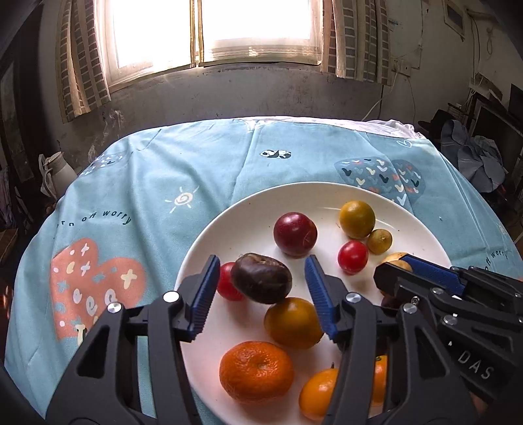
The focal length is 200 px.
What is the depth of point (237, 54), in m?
0.68
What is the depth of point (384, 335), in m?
0.06
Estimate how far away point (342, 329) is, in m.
0.06
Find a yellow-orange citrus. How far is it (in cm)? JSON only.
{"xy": [292, 321], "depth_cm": 11.0}
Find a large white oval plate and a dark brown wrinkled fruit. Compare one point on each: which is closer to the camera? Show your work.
Large white oval plate: at (421, 229), depth ≈ 16.9 cm
Dark brown wrinkled fruit: at (260, 278), depth ≈ 11.4 cm
Compare the depths: 11.4 < 16.9
Answer: dark brown wrinkled fruit
